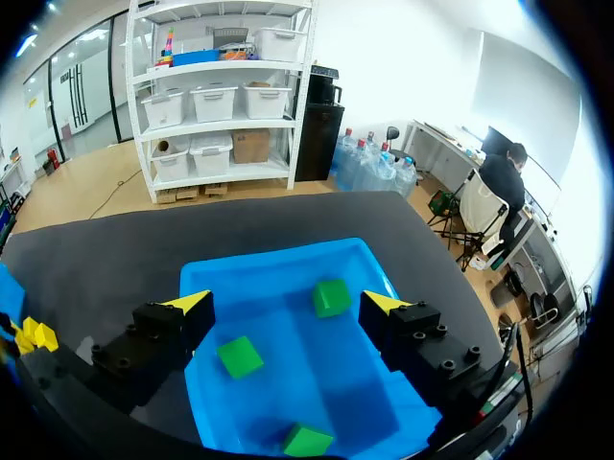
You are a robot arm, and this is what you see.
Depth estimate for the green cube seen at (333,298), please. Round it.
0.19 m
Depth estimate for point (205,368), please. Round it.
0.12 m
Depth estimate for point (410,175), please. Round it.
1.30 m
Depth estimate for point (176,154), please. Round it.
1.11 m
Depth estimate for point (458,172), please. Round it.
1.74 m
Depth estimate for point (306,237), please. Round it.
0.29 m
